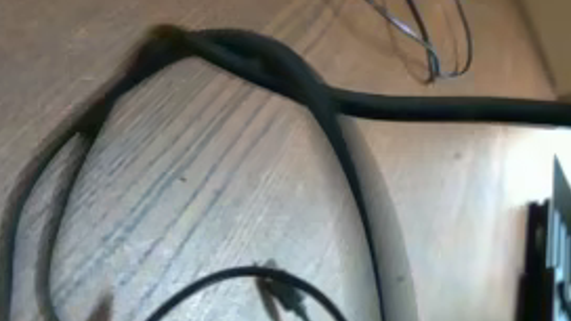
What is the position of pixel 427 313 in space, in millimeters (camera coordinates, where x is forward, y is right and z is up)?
(422, 89, -96)

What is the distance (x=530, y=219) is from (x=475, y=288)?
0.192 metres

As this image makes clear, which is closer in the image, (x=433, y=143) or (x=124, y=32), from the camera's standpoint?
(x=124, y=32)

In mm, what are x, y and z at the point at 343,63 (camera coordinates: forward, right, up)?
(413, 36, 59)

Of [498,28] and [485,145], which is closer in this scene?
[485,145]

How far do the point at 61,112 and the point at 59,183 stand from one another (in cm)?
2.5

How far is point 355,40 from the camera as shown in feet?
1.426

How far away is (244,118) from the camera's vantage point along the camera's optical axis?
321 millimetres

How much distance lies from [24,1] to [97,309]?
0.105 m

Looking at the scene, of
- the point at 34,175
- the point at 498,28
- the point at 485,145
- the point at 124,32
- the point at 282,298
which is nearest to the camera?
the point at 34,175

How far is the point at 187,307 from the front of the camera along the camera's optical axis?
26.3 centimetres

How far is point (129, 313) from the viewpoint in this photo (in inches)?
9.47

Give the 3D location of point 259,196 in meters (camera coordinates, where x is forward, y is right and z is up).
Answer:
(0.315, -0.011, -0.016)

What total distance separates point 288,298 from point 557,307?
33.9 centimetres

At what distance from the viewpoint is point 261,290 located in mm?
300

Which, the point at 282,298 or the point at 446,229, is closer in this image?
the point at 282,298

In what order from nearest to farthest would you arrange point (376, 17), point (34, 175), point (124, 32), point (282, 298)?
point (34, 175), point (124, 32), point (282, 298), point (376, 17)

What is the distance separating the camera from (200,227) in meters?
0.280

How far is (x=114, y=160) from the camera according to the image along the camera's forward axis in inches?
9.95

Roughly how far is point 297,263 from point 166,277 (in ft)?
0.270

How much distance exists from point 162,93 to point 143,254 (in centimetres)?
6.7

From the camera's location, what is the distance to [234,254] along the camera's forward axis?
0.954 feet

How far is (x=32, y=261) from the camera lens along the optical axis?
21.7 cm
